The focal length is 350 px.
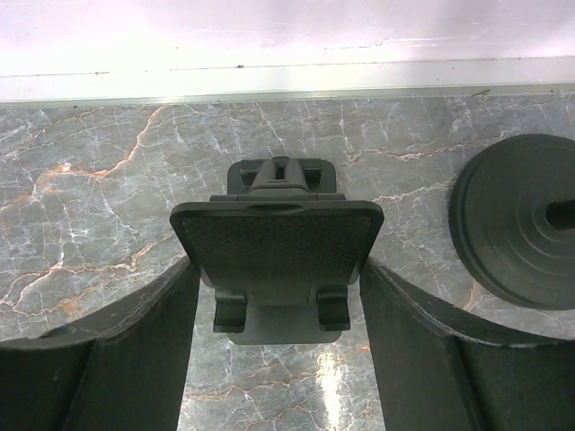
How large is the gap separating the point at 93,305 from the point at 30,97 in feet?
0.502

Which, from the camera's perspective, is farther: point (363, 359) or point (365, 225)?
point (363, 359)

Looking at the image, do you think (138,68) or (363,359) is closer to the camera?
(363,359)

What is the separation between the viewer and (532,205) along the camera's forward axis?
0.709 ft

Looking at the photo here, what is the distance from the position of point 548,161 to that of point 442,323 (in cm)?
20.2

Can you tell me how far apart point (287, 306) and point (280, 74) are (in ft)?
0.516

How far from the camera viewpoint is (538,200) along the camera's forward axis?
21.6cm

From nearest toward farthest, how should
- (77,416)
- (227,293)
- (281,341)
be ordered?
(77,416), (227,293), (281,341)

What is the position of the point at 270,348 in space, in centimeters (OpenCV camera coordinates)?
(-0.9, 8.3, 21.8)

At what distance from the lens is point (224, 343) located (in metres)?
0.219

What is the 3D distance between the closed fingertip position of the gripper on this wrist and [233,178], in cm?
8.9

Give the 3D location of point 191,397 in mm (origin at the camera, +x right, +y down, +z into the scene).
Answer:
(-58, 111, 214)

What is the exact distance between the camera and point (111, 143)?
0.783ft

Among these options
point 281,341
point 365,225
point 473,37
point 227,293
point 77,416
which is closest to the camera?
point 77,416

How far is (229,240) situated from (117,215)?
0.466 feet

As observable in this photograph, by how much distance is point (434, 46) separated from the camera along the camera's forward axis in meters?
0.242

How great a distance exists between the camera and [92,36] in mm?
220

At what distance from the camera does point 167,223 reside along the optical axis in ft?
0.756

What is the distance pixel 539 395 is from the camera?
0.049m

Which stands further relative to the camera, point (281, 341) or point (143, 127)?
point (143, 127)

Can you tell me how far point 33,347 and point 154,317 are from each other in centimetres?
4.0

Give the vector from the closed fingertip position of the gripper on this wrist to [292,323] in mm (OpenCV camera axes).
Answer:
(6, 43, 58)

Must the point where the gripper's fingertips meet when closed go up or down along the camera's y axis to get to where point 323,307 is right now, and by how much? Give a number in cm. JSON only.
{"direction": "down", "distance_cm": 2.3}

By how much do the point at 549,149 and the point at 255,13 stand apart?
0.203m

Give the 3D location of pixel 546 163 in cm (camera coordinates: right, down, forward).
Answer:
(16.6, -3.3, 22.1)

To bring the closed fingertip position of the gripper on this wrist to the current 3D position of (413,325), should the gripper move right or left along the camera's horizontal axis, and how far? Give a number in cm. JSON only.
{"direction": "right", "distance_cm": 3.3}

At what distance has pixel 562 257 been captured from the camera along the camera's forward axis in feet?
0.696
